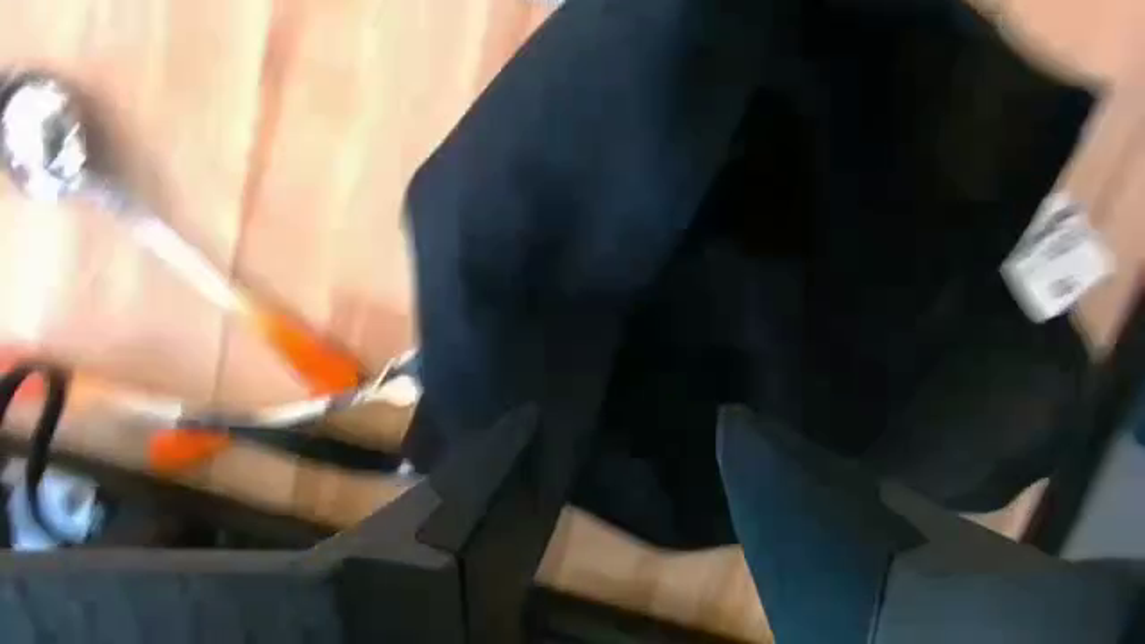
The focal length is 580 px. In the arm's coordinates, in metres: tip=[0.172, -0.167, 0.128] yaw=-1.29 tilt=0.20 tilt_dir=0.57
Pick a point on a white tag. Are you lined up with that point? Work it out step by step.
White tag: pixel (1060, 262)
Spot straight below the gripper: (621, 326)
Gap right in the image ≈ 0.172 m
Gap up in the image ≈ 0.025 m
Image right, in the arm's axes = (cos(yaw), sin(yaw)) = (cos(-1.29), sin(-1.29)) = (0.277, -0.961)
Image up, in the arm's axes = (-sin(yaw), cos(yaw)) = (0.961, 0.277)
Move = gap right × image right + gap up × image up = 0.172 × (0.277, -0.961) + 0.025 × (0.961, 0.277) = (0.072, -0.158) m
Goal = tip + move = (0.172, -0.167) + (0.072, -0.158) = (0.244, -0.325) m
Length of the move = √(0.072² + (-0.158)²) = 0.174 m
Lined up (within 0.02 m)? 0.174 ≥ 0.02, so no
